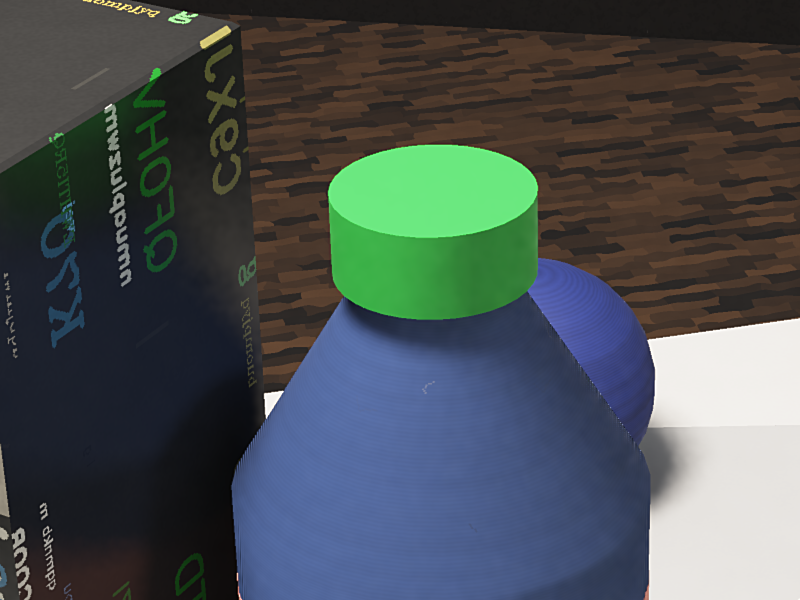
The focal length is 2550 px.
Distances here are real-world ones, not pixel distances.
Euclidean distance the point at (69, 367) to the point at (449, 5): 2.76 meters.
camera depth of the point at (449, 5): 3.09 meters.
the point at (529, 46) depth from viewpoint: 3.04 meters.
estimated depth of the point at (69, 367): 0.36 meters.
